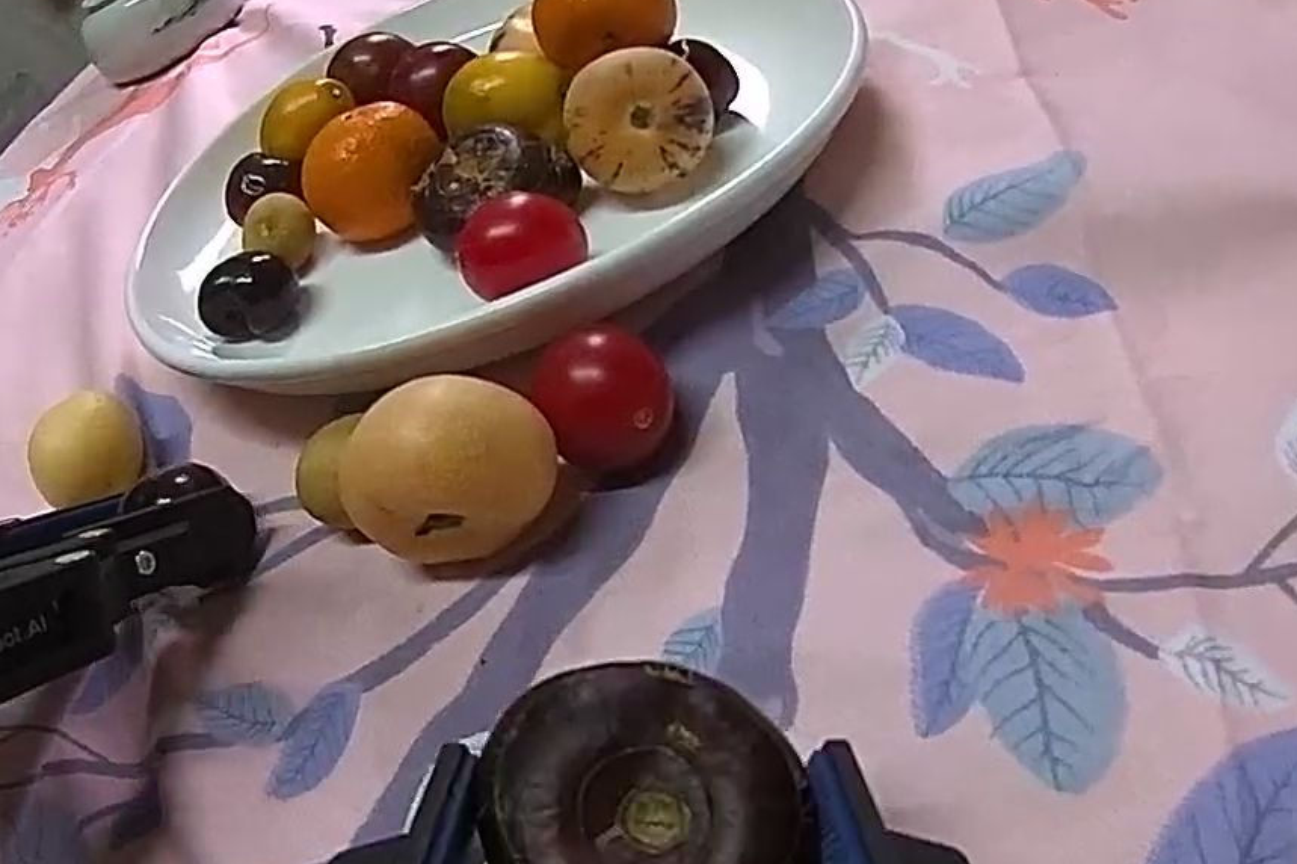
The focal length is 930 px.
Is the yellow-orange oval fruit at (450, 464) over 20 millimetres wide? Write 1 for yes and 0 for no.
1
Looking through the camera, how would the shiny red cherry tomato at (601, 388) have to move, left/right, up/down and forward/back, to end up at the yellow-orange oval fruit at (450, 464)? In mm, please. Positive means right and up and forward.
(-27, -17, -17)
